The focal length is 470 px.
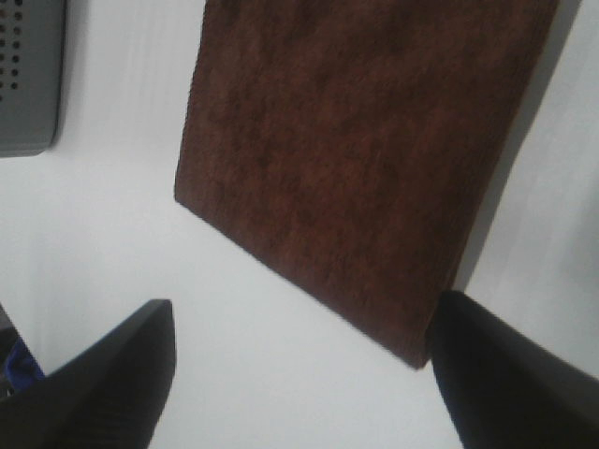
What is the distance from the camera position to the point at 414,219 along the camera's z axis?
172mm

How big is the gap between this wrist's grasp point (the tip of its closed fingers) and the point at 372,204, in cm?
7.6

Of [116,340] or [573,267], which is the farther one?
[573,267]

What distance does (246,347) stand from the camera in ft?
0.852

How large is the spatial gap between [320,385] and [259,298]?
0.054 m

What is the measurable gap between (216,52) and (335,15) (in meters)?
0.079

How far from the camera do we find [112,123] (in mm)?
335

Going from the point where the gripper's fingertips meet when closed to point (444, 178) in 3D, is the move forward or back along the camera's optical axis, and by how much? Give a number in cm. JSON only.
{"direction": "forward", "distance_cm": 4.3}

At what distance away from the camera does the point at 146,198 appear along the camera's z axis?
315 mm

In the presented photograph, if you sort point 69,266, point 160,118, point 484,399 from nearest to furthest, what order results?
point 484,399, point 160,118, point 69,266

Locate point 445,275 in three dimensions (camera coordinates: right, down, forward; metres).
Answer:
(0.052, 0.024, 0.168)

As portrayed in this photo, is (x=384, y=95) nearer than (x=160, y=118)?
Yes

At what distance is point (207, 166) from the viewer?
0.255 metres

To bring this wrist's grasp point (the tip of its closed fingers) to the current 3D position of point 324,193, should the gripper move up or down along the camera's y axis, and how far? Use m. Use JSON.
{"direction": "up", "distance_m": 0.038}

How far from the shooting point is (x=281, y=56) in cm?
21.0

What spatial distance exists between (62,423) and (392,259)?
0.436 feet

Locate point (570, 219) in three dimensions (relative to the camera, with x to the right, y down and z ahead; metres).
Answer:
(0.084, 0.003, 0.147)

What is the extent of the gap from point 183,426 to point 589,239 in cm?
27.0

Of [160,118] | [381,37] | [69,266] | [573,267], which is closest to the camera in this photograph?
[573,267]

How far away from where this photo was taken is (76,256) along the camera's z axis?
400 millimetres

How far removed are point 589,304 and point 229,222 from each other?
164mm

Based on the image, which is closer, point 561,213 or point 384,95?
point 561,213

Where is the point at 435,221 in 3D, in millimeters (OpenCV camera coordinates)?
(48, 5, 167)

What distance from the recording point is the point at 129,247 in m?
0.337

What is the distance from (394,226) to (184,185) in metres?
0.143

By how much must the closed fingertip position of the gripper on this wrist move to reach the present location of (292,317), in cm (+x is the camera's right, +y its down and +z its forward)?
(-0.4, 2.3, 11.2)

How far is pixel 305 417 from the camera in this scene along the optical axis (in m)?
0.233
